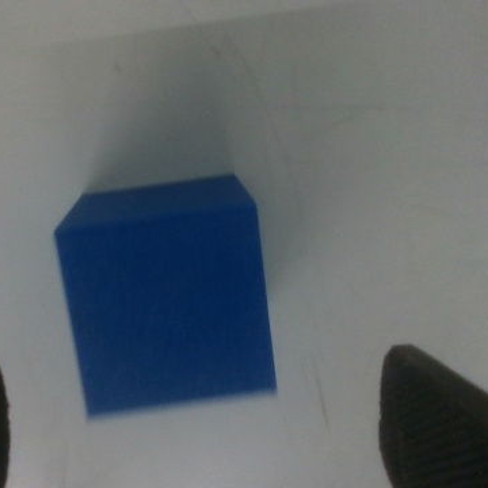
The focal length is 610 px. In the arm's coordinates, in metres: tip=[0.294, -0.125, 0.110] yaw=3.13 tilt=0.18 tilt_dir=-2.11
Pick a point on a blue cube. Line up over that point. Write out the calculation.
Blue cube: at (168, 298)
Spot straight below the gripper: (185, 349)
Error right in the image ≈ -0.004 m
Error up in the image ≈ 0.012 m
Image right, in the arm's axes = (cos(yaw), sin(yaw)) = (cos(3.13), sin(3.13)) = (-1.000, 0.012)
Image up, in the arm's axes = (-sin(yaw), cos(yaw)) = (-0.012, -1.000)
Move = error right × image right + error up × image up = -0.004 × (-1.000, 0.012) + 0.012 × (-0.012, -1.000) = (0.004, -0.012) m
Target = tip + move = (0.294, -0.125) + (0.004, -0.012) = (0.298, -0.137) m
Length of the move = √(0.004² + (-0.012)²) = 0.013 m
Lined up already (within 0.02 m)? 0.013 < 0.02, so yes
